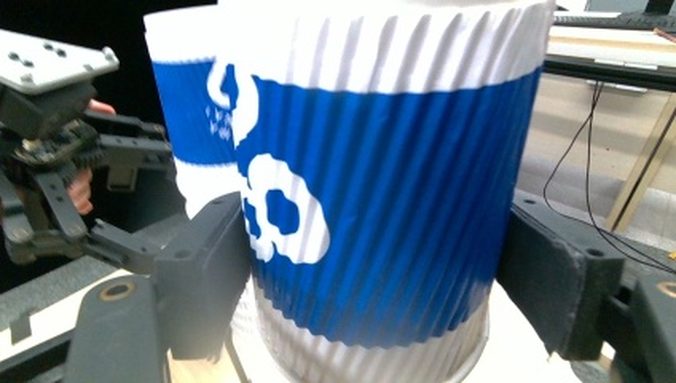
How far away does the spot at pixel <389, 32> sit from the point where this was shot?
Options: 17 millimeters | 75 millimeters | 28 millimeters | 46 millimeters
46 millimeters

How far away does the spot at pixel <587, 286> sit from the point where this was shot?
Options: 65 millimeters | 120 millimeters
65 millimeters

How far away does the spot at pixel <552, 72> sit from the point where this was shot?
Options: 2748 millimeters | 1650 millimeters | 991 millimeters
991 millimeters

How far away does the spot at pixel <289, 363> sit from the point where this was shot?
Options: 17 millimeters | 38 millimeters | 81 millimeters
81 millimeters

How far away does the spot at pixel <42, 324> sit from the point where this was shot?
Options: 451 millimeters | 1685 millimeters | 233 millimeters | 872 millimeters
451 millimeters

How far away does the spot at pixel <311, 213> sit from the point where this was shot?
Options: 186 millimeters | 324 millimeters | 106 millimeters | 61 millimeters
61 millimeters

